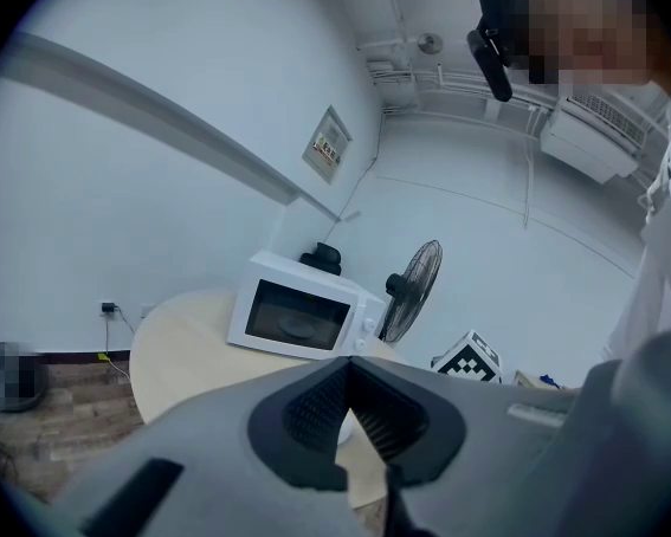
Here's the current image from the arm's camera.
**Question:** Along the viewing direction, how far away is the white microwave, in feet? Number only.
**Answer:** 1.6

**Question:** Tell which is farther away: the surface at (465, 212) or the surface at (452, 358).
**Answer:** surface at (465, 212)

